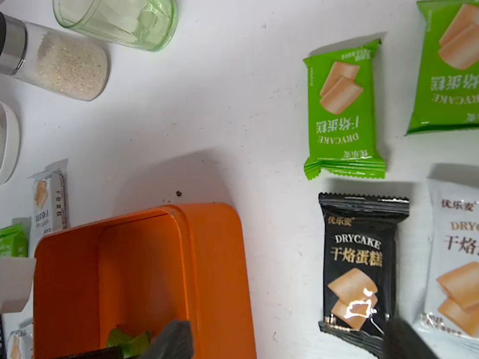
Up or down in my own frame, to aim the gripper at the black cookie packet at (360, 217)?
In the gripper frame, pointing straight at the black cookie packet at (360, 217) requires the gripper to move down.
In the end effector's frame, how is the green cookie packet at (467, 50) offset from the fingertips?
Move 3.9 inches to the right, 2.3 inches up and 4.5 inches forward.
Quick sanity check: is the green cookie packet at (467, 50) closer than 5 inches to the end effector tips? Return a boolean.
false
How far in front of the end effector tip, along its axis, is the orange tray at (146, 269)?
That'd be 6.0 inches.
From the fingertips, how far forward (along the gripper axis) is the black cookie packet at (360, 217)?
It's 3.6 inches.
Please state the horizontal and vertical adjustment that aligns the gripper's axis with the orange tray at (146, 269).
The in-plane displacement from the gripper axis to the orange tray at (146, 269) amounts to 5.0 inches to the left and 5.1 inches down.
